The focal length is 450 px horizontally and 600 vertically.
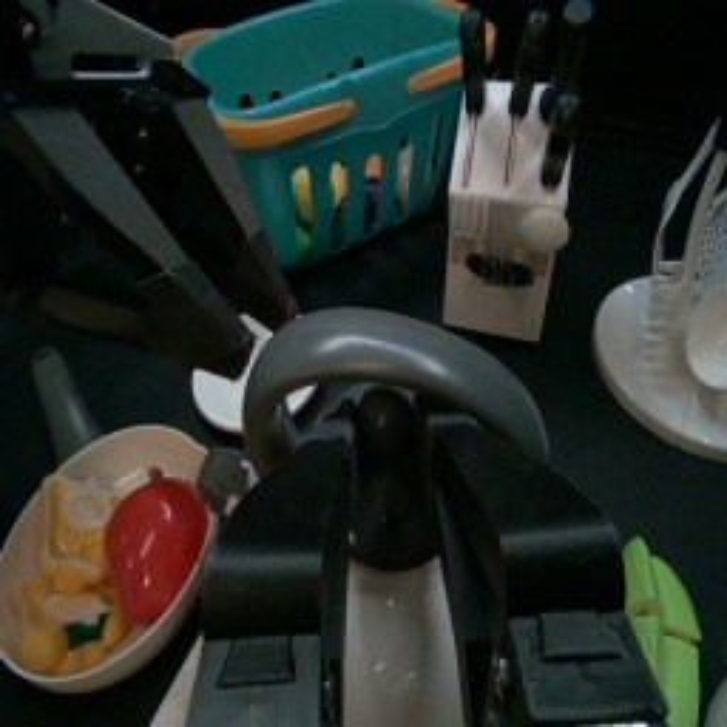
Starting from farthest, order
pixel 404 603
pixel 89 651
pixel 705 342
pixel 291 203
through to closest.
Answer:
pixel 291 203 > pixel 705 342 > pixel 89 651 > pixel 404 603

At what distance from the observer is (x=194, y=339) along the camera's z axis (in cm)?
17.0

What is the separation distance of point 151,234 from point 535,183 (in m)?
0.220

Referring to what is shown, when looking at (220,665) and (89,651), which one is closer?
(220,665)

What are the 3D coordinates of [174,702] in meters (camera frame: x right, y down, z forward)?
(-0.087, 0.117, 0.202)

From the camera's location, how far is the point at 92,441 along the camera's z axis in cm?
30.7

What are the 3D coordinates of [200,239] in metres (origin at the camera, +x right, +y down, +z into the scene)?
(-0.071, -0.039, 0.190)

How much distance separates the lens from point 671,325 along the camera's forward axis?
0.961ft

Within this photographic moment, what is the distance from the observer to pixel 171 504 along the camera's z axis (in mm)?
249

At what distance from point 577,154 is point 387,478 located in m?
0.488

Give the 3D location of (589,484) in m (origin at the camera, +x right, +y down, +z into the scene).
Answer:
(0.142, 0.058, 0.281)

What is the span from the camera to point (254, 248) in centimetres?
17.9

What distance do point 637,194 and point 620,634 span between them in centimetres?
48.2

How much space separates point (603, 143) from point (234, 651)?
58.9 cm

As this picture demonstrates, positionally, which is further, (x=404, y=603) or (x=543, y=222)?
(x=543, y=222)

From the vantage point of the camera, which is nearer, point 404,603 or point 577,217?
point 404,603

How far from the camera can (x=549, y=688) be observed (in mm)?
65

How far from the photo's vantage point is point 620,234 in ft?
1.383

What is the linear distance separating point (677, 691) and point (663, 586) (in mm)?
34

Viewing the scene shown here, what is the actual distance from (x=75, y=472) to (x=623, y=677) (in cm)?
31.6

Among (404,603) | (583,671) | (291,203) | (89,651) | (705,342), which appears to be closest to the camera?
(583,671)

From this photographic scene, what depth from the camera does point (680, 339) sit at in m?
0.290

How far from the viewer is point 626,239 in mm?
416
